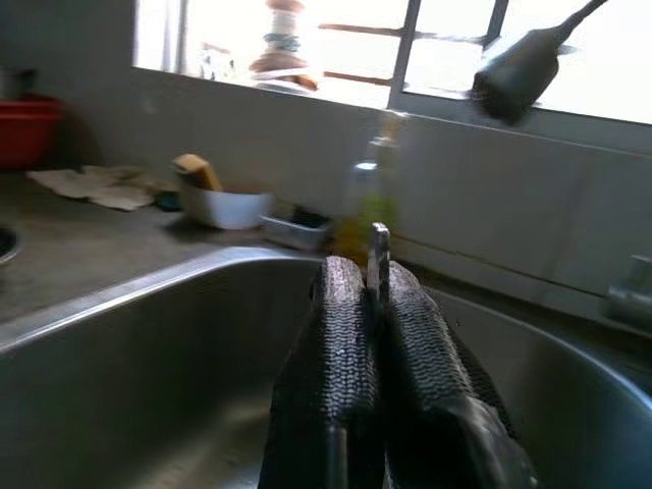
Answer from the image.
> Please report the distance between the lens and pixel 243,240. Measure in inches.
Estimated at 20.7 inches.
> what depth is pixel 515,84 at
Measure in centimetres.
23.7 centimetres from the camera.
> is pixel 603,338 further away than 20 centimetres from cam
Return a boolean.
True
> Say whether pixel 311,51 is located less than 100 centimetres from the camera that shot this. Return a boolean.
True
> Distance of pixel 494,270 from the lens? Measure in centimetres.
That's 50.0 centimetres.
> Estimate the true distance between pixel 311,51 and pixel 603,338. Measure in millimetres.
I get 631 millimetres.
